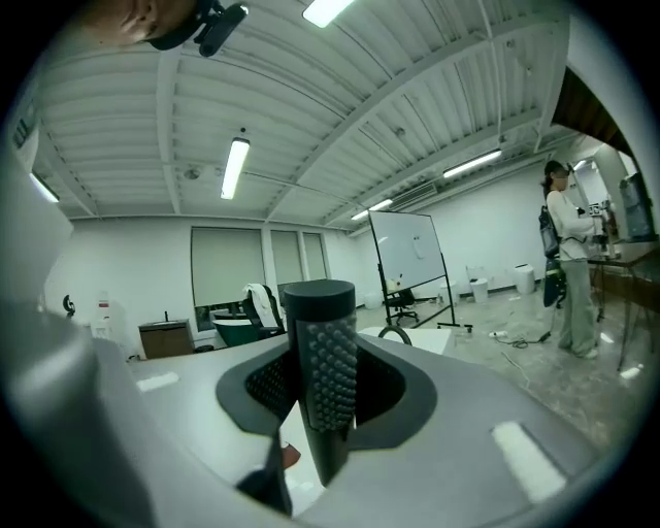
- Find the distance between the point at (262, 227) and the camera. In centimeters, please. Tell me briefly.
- In this image, the depth of the point at (262, 227) is roughly 356.4cm.
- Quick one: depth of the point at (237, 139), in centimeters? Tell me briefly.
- In this image, the depth of the point at (237, 139) is roughly 122.1cm.
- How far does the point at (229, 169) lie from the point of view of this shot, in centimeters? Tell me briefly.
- The point at (229, 169) appears at a camera distance of 156.0cm.
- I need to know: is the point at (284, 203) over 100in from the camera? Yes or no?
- Yes.
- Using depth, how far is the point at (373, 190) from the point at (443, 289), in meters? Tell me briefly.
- The distance separating the point at (373, 190) and the point at (443, 289) is roughly 2.803m.
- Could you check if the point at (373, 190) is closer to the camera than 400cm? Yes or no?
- Yes.
